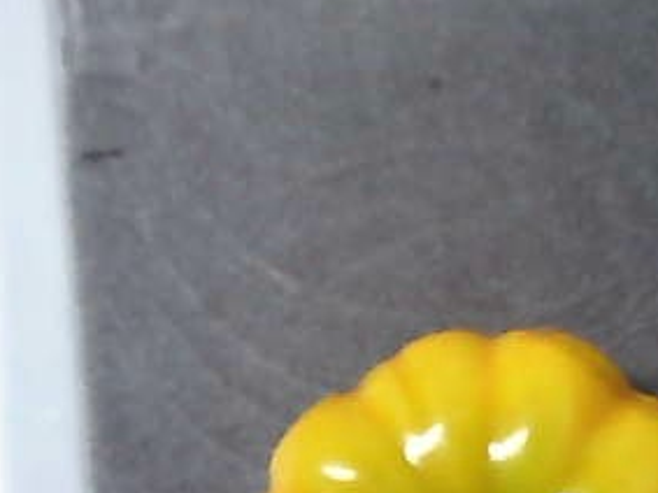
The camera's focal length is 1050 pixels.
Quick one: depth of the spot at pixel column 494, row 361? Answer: 16.4cm
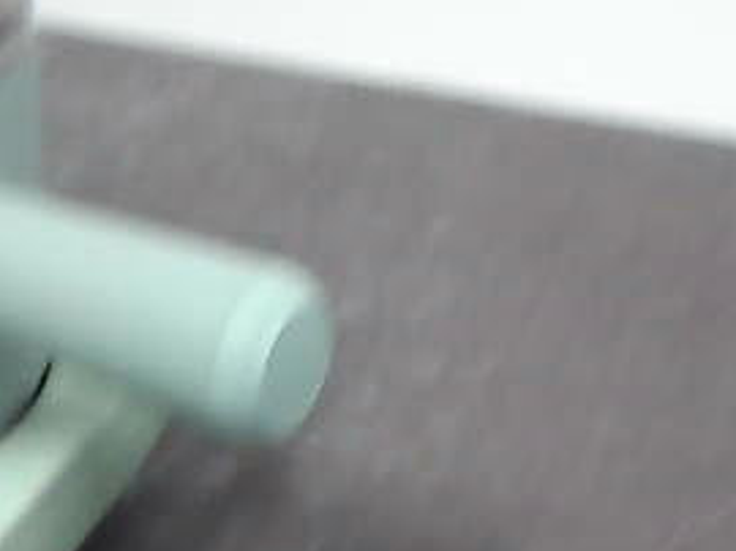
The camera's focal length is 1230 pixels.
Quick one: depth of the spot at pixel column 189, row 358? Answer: 21.8cm
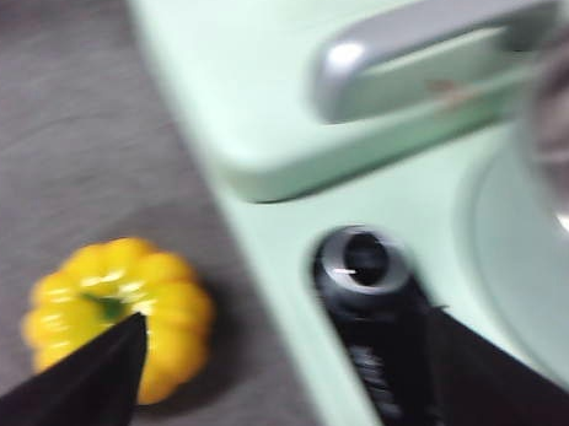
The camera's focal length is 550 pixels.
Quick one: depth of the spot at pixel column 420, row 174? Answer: 28.7cm
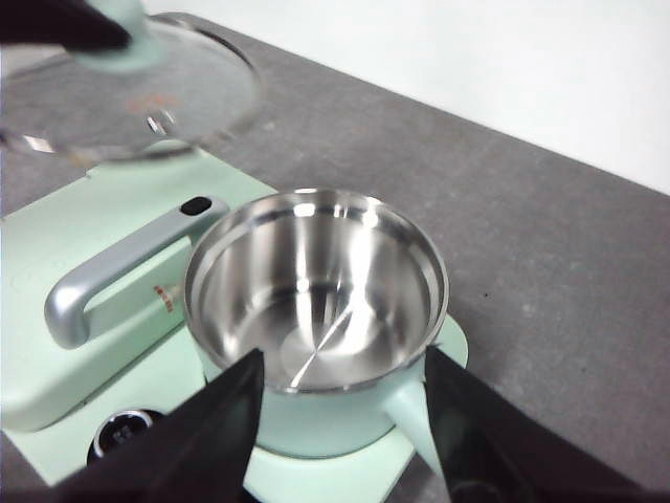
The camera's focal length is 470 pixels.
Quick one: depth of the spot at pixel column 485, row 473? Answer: 8.3cm
